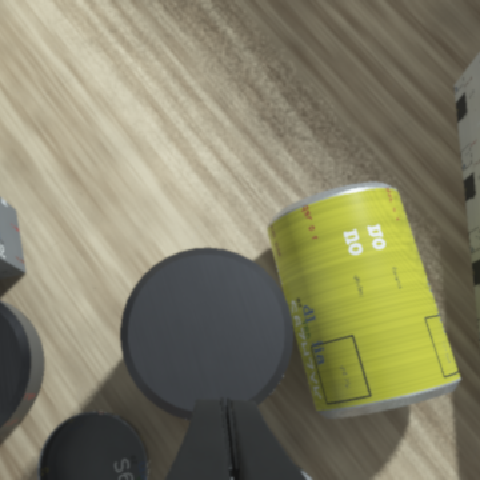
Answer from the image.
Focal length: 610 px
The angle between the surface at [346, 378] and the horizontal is 40°.
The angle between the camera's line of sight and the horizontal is 76°.
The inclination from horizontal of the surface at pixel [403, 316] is 16°.
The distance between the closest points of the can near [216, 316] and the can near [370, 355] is 0.9 cm.
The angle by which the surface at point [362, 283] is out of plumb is 83°.
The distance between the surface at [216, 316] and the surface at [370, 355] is 8.2 cm.
